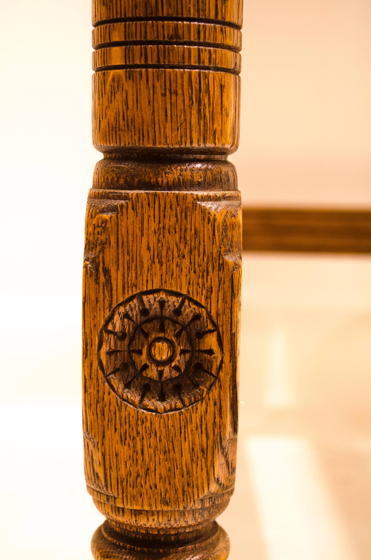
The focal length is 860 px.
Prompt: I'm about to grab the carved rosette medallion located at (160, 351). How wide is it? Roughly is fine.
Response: roughly 4 centimetres

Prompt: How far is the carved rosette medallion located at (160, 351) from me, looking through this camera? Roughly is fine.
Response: roughly 28 centimetres

